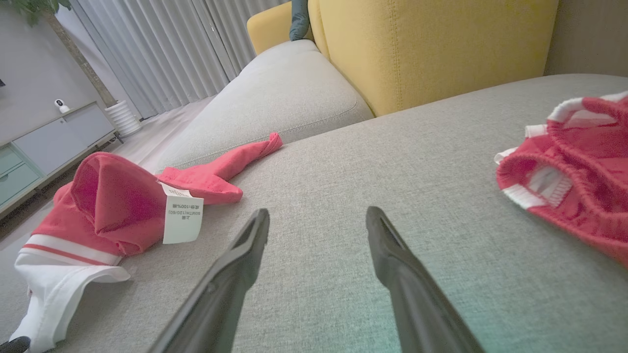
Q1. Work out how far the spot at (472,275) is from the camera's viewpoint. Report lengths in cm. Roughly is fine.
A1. 13cm.

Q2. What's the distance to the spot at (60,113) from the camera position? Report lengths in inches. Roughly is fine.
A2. 89in.

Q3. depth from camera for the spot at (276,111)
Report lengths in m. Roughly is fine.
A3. 0.57m.

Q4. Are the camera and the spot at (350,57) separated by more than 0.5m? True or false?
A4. True.

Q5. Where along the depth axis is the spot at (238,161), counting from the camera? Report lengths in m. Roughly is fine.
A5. 0.31m.

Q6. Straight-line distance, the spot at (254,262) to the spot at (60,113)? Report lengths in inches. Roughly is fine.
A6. 134in.

